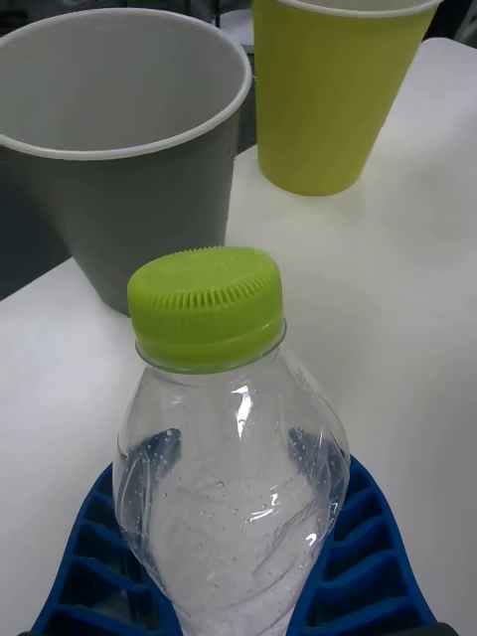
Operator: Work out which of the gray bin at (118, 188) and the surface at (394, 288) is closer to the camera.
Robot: gray bin at (118, 188)
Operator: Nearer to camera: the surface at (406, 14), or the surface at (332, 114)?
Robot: surface at (406, 14)
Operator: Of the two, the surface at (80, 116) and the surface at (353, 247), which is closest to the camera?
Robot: surface at (80, 116)
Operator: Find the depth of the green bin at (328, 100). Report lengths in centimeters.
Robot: 42.5
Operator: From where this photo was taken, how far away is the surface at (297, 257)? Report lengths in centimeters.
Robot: 49.4
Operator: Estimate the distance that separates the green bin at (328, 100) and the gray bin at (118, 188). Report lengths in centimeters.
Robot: 28.9
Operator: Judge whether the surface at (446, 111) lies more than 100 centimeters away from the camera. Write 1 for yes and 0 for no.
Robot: 0
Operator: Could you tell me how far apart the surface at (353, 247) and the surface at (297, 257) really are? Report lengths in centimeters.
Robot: 7.6
